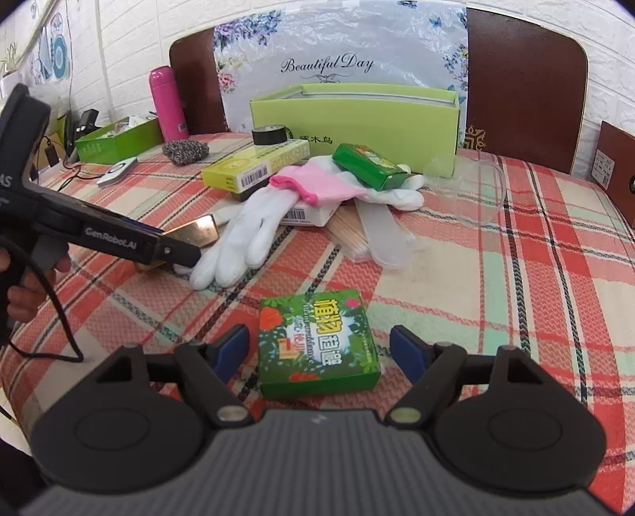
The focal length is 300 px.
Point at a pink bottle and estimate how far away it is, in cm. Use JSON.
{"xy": [164, 90], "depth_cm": 52.3}
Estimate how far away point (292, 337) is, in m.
0.155
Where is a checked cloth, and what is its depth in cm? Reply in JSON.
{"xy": [543, 280], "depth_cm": 19.3}
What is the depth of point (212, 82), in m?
0.535
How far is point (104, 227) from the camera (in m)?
0.137
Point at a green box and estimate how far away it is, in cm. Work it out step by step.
Position in the image: (316, 348)
Edges: (258, 350), (373, 338)
Apparent size = √((373 − 258)² + (350 − 338)²) = 116 px
Physical size ≈ 6.1 cm
Distance = focal length × physical size ÷ apparent size = 300 × 6.1 ÷ 116 = 15.8 cm
